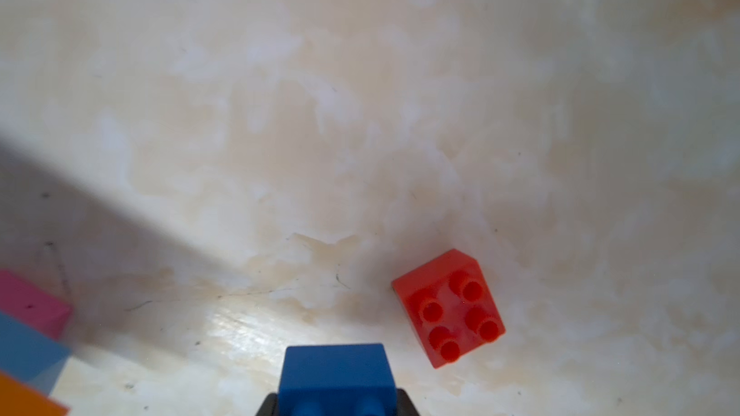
grip width for the red brick at column 449, row 309 - 31 mm
larger camera distance the red brick at column 449, row 309 or the blue brick at column 337, row 374 - the red brick
